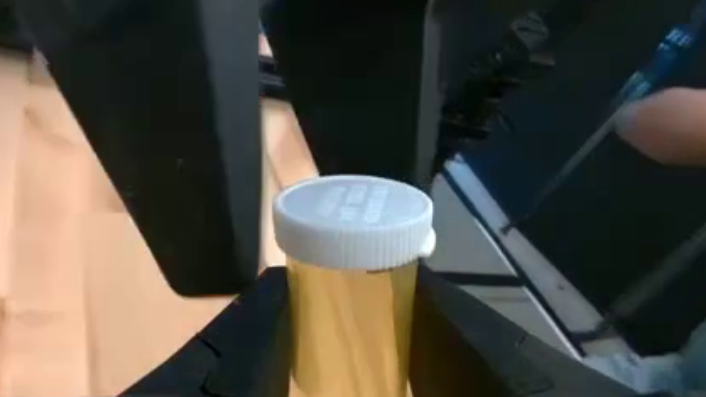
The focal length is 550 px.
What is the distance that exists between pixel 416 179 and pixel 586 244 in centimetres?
232.5

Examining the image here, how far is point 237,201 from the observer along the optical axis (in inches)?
2.69

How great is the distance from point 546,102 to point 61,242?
7.882 ft

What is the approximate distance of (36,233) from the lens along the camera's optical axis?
0.335m

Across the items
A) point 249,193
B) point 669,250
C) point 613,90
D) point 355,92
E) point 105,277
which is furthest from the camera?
point 613,90

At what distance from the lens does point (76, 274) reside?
327 millimetres

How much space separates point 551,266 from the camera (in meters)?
2.349

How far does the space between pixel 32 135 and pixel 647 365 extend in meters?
0.686

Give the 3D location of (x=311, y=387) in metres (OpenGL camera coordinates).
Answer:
(-0.007, -0.031, -0.088)

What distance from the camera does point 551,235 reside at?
2.370m

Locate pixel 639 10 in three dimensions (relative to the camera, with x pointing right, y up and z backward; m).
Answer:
(1.066, 0.705, -2.177)

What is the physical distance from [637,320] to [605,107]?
81.4cm

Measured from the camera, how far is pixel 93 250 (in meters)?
0.347

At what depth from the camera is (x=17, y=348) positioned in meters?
0.274

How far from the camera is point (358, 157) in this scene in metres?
0.117

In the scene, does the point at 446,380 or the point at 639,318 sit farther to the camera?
the point at 639,318

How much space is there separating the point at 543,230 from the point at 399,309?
245.2cm

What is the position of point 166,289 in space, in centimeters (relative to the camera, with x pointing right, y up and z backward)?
(-12.4, -6.0, -35.1)

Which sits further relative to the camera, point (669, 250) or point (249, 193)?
point (669, 250)

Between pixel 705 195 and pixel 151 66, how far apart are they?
7.279ft

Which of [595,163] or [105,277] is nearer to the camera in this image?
[105,277]

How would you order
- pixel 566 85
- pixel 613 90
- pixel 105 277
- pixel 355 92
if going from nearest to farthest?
1. pixel 355 92
2. pixel 105 277
3. pixel 613 90
4. pixel 566 85

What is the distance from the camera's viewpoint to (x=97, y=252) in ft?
1.140
